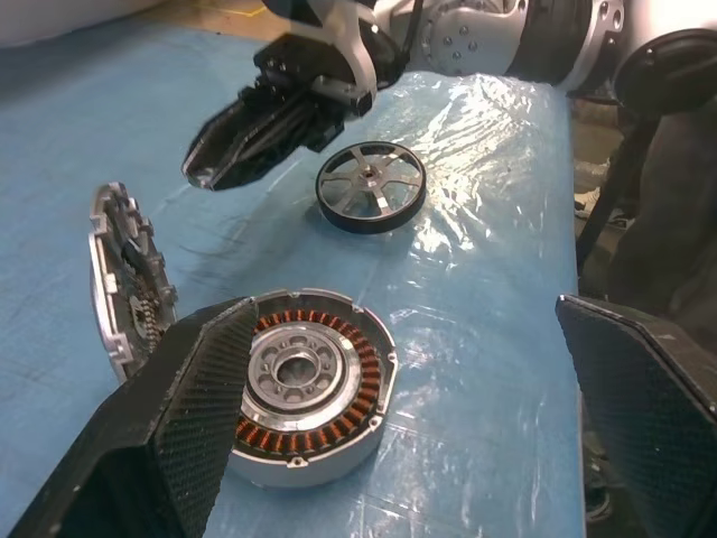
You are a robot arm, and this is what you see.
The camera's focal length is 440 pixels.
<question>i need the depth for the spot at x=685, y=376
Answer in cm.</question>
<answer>Approx. 6.5 centimetres</answer>
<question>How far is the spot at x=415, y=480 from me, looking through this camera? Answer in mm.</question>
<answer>Approx. 200 millimetres</answer>
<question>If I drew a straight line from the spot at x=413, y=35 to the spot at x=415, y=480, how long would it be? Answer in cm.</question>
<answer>Approx. 25.5 centimetres</answer>
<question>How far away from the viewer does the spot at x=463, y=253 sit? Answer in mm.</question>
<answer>Approx. 315 millimetres</answer>
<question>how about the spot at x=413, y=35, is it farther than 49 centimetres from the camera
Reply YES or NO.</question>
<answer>NO</answer>
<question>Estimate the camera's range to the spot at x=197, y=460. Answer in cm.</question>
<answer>Approx. 7.1 centimetres</answer>
